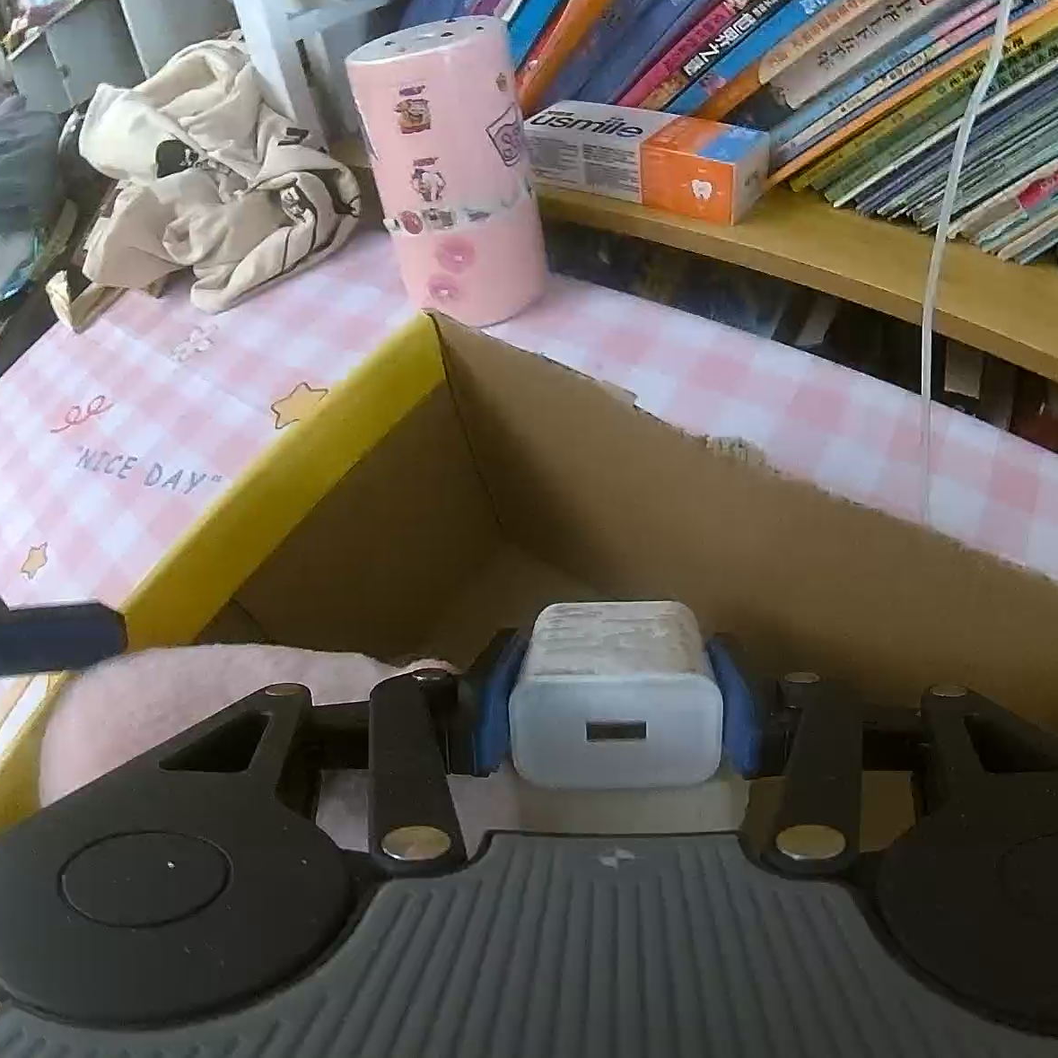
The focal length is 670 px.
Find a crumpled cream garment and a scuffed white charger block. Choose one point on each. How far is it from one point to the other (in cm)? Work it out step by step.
Crumpled cream garment: pixel (212, 170), depth ≈ 40.5 cm
Scuffed white charger block: pixel (617, 700), depth ≈ 11.0 cm
Difference across the image ≈ 41.6 cm
Depth difference = 40.5 - 11.0 = 29.5 cm
Total distance = √(difference across the image² + depth difference²) = √(41.6² + 29.5²) = 51.0 cm
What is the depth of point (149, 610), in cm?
13.8
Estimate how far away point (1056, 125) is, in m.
0.24
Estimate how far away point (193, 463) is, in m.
0.33
